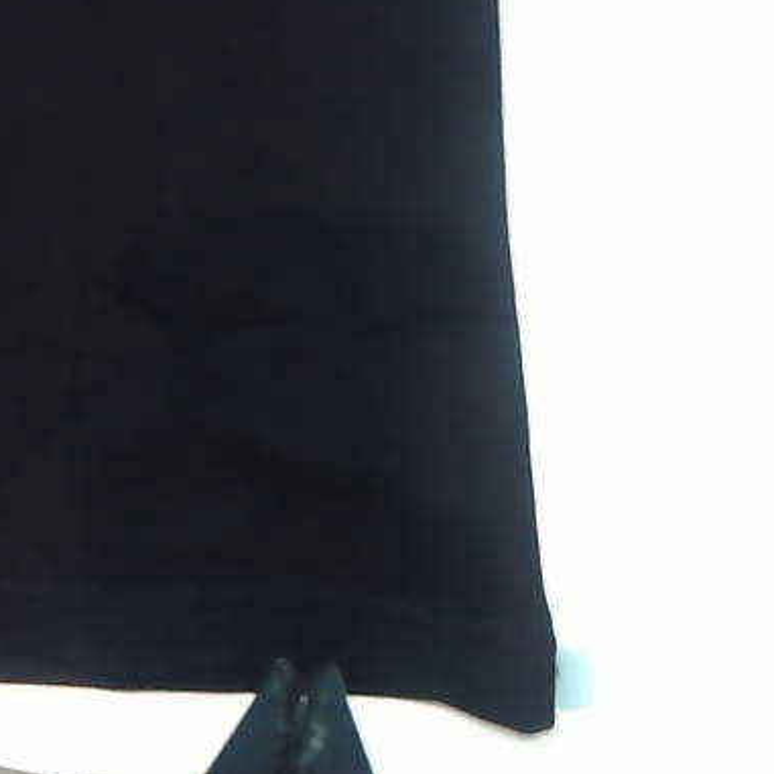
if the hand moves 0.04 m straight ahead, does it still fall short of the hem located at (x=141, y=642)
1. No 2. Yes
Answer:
2.
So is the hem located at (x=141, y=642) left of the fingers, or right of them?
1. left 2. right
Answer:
1.
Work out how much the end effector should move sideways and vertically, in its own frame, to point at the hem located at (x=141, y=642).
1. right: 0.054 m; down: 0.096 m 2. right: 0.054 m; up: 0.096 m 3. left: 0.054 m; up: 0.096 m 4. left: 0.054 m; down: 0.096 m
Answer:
4.
